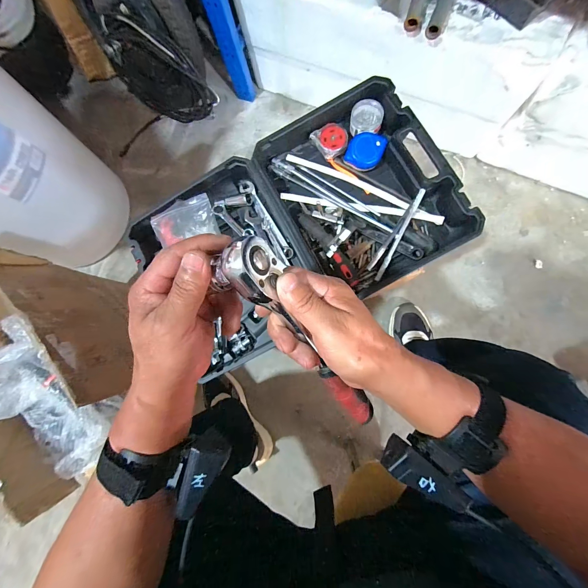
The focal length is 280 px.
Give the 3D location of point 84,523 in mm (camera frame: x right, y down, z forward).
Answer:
(-163, 179, 215)

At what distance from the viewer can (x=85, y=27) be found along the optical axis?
0.769 m

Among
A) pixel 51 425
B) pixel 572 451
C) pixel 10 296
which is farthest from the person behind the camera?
pixel 51 425

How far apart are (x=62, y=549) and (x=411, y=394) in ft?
0.969

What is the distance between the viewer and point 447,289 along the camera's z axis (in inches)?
28.43

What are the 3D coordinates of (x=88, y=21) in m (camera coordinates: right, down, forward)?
(-0.562, -0.742, 0.753)

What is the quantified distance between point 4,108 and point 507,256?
1.179m

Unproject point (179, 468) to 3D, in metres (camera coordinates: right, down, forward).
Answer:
(-0.099, 0.151, 0.239)

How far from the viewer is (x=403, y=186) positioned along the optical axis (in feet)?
1.703

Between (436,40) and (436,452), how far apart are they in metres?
0.709

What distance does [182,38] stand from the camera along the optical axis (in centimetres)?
65.8

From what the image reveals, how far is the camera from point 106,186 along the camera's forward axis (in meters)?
0.794

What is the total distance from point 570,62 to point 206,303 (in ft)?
2.681

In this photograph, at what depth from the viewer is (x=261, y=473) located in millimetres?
715

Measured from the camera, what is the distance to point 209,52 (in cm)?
81.5

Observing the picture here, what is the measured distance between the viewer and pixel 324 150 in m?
0.538

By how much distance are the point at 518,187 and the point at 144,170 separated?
106.5cm

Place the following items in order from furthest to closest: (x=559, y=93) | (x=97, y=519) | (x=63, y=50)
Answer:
(x=63, y=50) > (x=559, y=93) > (x=97, y=519)

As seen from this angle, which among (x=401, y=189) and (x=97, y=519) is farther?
(x=401, y=189)

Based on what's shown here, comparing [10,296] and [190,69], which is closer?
[10,296]

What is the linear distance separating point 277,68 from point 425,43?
39.3 centimetres

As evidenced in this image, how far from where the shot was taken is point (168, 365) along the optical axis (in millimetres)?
204
